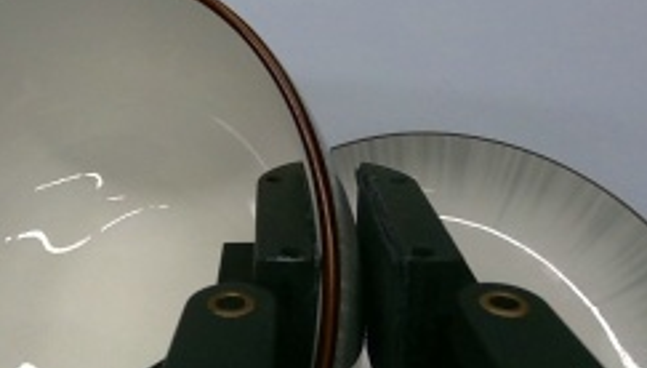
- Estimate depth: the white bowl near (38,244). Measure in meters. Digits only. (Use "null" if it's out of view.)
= 0.162
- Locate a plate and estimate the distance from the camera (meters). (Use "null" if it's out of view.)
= (573,244), 0.222 m
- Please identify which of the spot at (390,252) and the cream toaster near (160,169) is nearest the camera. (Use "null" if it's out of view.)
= null
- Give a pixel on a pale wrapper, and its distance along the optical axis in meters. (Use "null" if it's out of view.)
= null
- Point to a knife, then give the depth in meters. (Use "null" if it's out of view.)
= null
